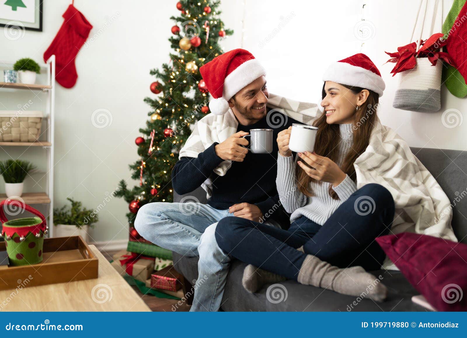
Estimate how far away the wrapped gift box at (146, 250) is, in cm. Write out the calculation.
Endpoints: (127, 245), (172, 254)
Actual size: about 28.0 cm
Apparent size = sqrt((172 - 127)^2 + (254 - 245)^2) = 46 px
Focal length: about 400 px
Distance = focal length * actual size / apparent size = 400 * 28.0 / 46 = 243.5 cm
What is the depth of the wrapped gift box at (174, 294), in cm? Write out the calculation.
Endpoints: (145, 281), (184, 295)
Actual size: about 22.7 cm
Apparent size = sqrt((184 - 145)^2 + (295 - 281)^2) = 41 px
Distance = focal length * actual size / apparent size = 400 * 22.7 / 41 = 221.5 cm
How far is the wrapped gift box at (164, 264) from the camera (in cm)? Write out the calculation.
Endpoints: (154, 264), (172, 264)
Actual size: about 11.0 cm
Apparent size = 172 - 154 = 18 px
Distance = focal length * actual size / apparent size = 400 * 11.0 / 18 = 244.4 cm
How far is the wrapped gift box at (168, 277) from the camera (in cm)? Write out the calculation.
Endpoints: (150, 278), (181, 278)
Actual size: about 17.4 cm
Apparent size = 181 - 150 = 31 px
Distance = focal length * actual size / apparent size = 400 * 17.4 / 31 = 224.5 cm
